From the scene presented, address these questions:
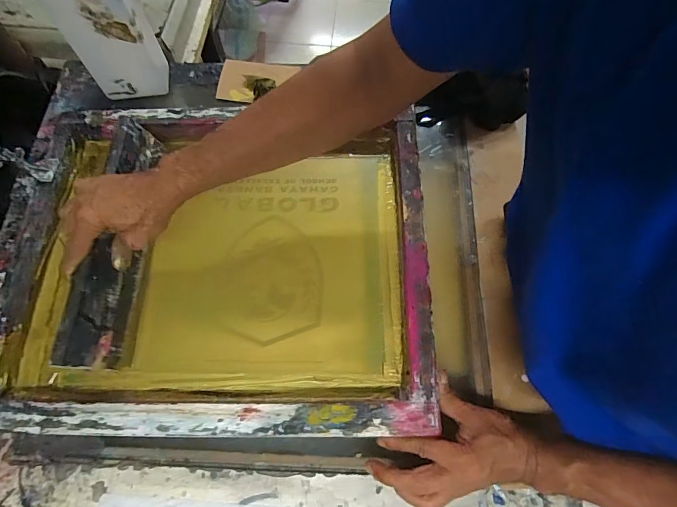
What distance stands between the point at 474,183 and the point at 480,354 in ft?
0.762

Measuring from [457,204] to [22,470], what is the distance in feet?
1.979

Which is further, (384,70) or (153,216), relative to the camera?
(153,216)

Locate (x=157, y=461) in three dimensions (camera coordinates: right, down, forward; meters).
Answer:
(-0.198, 0.227, 0.433)

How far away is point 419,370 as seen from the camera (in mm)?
415

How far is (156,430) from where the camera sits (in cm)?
39.7

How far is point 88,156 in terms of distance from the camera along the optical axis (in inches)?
20.85

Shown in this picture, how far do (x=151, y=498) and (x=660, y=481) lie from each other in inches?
18.63

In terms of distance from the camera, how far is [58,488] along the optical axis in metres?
0.417

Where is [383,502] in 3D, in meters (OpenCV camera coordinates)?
(0.047, 0.263, 0.431)

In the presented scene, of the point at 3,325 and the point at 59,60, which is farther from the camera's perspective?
the point at 59,60

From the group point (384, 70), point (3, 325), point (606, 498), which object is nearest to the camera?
point (384, 70)

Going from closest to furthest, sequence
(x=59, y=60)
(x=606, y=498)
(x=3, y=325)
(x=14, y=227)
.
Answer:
(x=606, y=498) → (x=3, y=325) → (x=14, y=227) → (x=59, y=60)

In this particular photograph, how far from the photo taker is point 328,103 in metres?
0.361

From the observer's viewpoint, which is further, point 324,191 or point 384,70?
point 324,191

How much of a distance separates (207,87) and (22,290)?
1.241 ft

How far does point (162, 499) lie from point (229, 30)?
1.396m

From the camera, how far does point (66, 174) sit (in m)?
0.502

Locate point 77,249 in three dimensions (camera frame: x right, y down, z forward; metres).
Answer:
(-0.258, -0.005, 0.377)

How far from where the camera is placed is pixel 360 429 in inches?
15.69

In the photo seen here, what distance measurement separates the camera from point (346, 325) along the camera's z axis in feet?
1.545

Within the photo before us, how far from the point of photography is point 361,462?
441 mm

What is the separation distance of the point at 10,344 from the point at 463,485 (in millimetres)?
502
